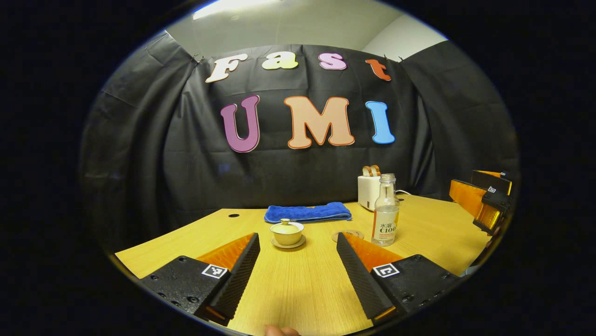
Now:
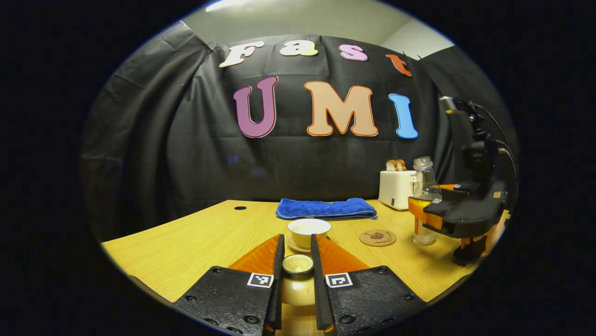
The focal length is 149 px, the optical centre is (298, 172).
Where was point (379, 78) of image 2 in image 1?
[356, 87]
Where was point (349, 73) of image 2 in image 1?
[327, 84]
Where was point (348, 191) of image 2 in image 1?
[330, 196]
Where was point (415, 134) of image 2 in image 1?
[392, 139]
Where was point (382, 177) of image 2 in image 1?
[359, 182]
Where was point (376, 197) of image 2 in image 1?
[356, 199]
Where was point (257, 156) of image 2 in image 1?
[246, 168]
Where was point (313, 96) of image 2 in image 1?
[292, 112]
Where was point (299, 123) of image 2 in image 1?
[281, 137]
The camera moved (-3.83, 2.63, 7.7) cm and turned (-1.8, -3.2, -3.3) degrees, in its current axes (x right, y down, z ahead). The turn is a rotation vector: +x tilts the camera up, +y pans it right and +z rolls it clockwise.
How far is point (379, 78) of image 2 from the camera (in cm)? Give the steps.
Match in image 1: (356, 87)
Lens distortion: too large to triangulate
Depth: about 57.7 cm
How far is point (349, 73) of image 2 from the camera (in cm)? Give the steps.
Match in image 1: (327, 84)
Lens distortion: too large to triangulate
Depth: about 58.7 cm
